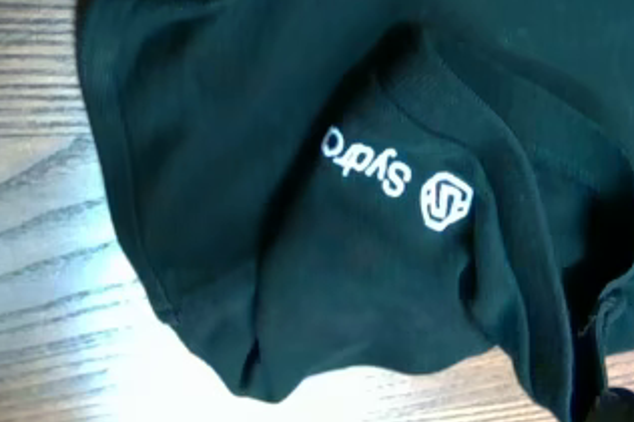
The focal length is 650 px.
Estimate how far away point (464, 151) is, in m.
0.173
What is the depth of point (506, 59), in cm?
17.7
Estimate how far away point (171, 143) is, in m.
0.167
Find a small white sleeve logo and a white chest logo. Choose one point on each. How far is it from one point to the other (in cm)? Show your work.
Small white sleeve logo: pixel (446, 191), depth ≈ 17.8 cm
White chest logo: pixel (356, 157), depth ≈ 17.1 cm
Gap in the image plane ≈ 2.7 cm
Depth gap = 17.8 - 17.1 = 0.7 cm
Straight-line distance = √(gap in the image plane² + depth gap²) = √(2.7² + 0.7²) = 2.8 cm
